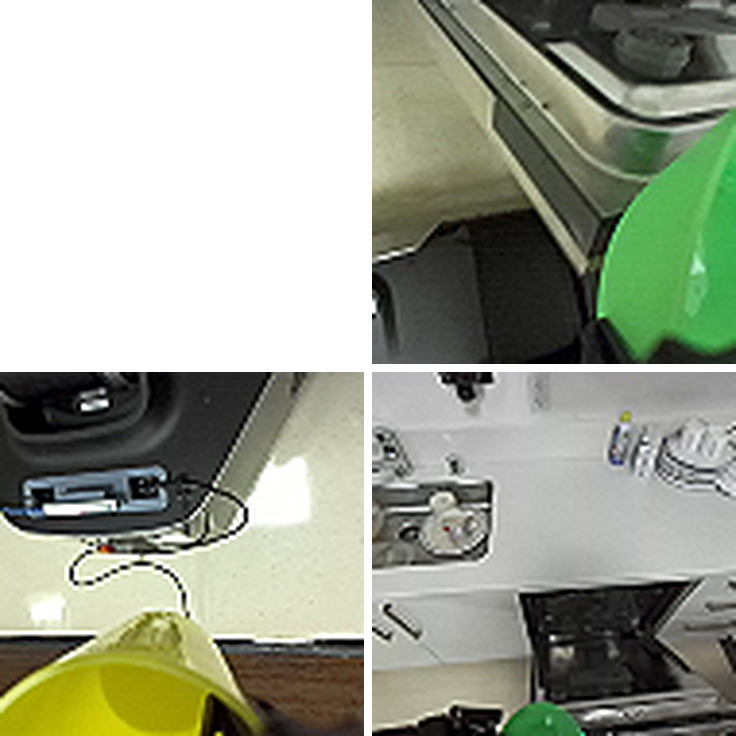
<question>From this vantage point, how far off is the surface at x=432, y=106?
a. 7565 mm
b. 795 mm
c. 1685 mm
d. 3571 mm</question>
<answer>b</answer>
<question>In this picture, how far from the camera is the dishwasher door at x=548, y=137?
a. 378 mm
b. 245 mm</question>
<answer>b</answer>
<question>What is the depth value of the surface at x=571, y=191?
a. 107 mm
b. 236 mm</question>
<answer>b</answer>
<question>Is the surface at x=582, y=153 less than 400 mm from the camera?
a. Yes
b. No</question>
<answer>a</answer>
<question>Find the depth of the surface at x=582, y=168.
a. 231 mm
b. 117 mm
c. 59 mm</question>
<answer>a</answer>
